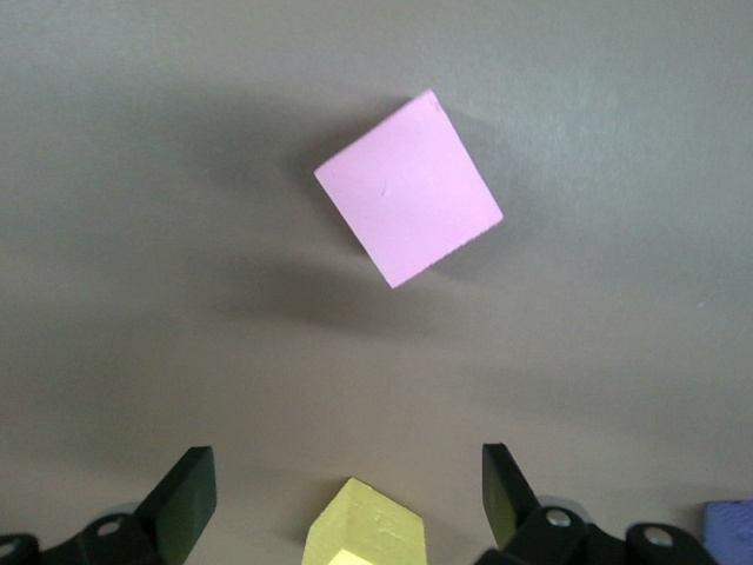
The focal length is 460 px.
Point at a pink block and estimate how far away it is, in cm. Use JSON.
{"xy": [406, 187], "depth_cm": 19.4}
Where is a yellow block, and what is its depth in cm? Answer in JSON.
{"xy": [361, 529], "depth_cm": 28.3}
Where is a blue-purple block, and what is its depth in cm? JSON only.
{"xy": [727, 529], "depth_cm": 29.0}
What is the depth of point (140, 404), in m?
0.304
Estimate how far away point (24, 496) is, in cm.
33.5
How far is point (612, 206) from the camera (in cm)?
24.7
